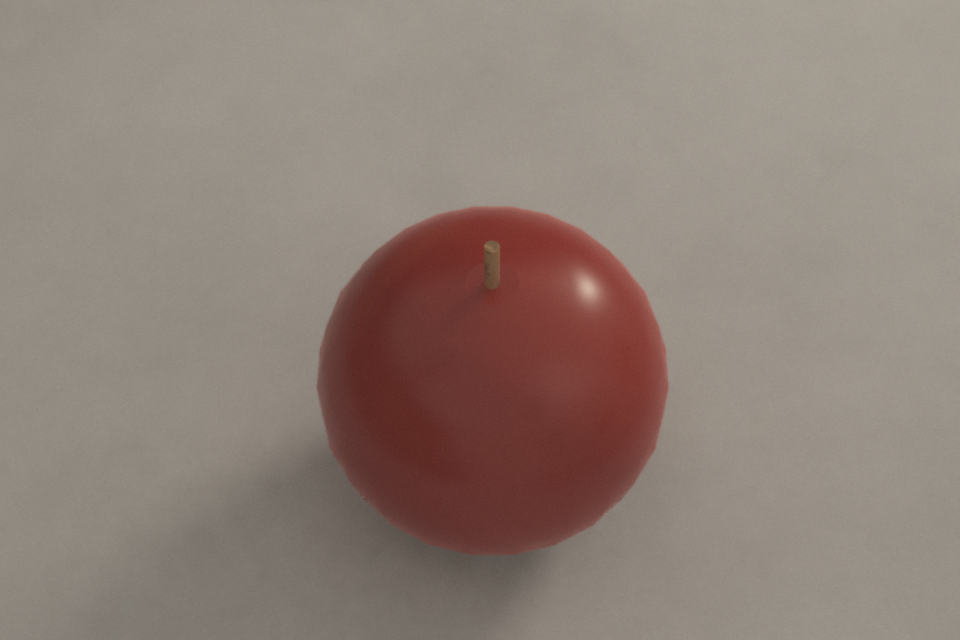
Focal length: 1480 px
Question: Given the surface at x=416, y=37 and the surface at x=529, y=421, return the one farther from the camera. Answer in a sentence.
Answer: Of the surface at x=416, y=37 and the surface at x=529, y=421, the camera is farther from the surface at x=416, y=37.

Question: Given the surface at x=549, y=287 and the surface at x=574, y=139, return the one farther from the camera. Answer in a sentence.
Answer: Of the surface at x=549, y=287 and the surface at x=574, y=139, the camera is farther from the surface at x=574, y=139.

Question: Given the surface at x=561, y=442 and the surface at x=269, y=40, return the one farther from the camera. Answer in a sentence.
Answer: Of the surface at x=561, y=442 and the surface at x=269, y=40, the camera is farther from the surface at x=269, y=40.

Question: Work out how far the surface at x=529, y=421 is from the surface at x=549, y=287. Answer in a sentence.
Answer: Going straight from the surface at x=529, y=421 to the surface at x=549, y=287 covers 2.4 centimeters.

Question: I'm wondering how far the surface at x=622, y=462 is from the surface at x=269, y=40. Answer in a sentence.
Answer: Going straight from the surface at x=269, y=40 to the surface at x=622, y=462 covers 16.7 centimeters.

Question: Estimate the distance from the camera to the surface at x=622, y=462. Answer in a sentence.
Answer: Relative to the camera, the surface at x=622, y=462 sits at a depth of 25.8 centimeters.

Question: How far off is the surface at x=416, y=37 from the surface at x=561, y=442? Answer in a sentence.
Answer: The straight-line distance between the surface at x=561, y=442 and the surface at x=416, y=37 is 15.7 centimeters.

